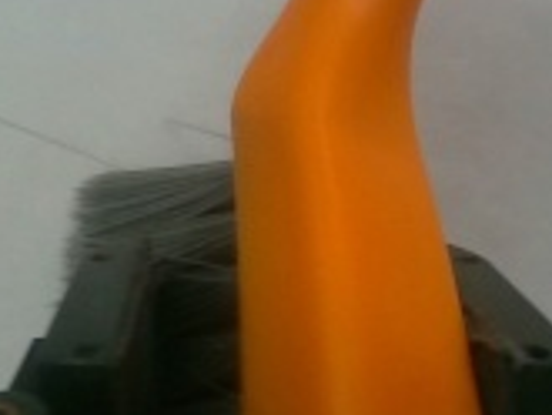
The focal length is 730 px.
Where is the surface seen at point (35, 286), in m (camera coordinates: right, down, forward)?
(-0.049, 0.016, 0.143)

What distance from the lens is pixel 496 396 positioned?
0.243 feet

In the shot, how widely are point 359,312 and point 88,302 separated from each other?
3.0 cm

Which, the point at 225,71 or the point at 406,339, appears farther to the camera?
the point at 225,71

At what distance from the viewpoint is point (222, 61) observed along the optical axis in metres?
0.158

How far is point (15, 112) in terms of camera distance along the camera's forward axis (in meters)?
0.166

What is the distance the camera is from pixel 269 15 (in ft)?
0.529

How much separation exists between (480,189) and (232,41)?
0.206 feet

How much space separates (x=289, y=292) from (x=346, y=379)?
1.2cm

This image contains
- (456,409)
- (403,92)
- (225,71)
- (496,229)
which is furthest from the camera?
(225,71)

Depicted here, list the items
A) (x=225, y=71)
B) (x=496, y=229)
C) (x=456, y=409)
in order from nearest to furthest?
(x=456, y=409)
(x=496, y=229)
(x=225, y=71)

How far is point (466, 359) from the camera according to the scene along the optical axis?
0.078 metres

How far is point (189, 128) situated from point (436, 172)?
51 mm

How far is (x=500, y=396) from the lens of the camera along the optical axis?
7.3cm

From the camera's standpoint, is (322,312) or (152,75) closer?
(322,312)

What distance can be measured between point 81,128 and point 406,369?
10.7 cm

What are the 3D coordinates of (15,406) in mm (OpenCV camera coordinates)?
(-25, 19, 67)

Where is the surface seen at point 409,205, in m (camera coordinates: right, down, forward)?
(0.015, 0.000, 0.087)

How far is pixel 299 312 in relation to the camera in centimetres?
7.7

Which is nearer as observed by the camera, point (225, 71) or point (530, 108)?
point (530, 108)

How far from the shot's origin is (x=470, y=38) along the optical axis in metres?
0.147

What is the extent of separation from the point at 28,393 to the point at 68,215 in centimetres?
7.9

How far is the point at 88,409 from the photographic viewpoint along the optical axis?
6.9cm
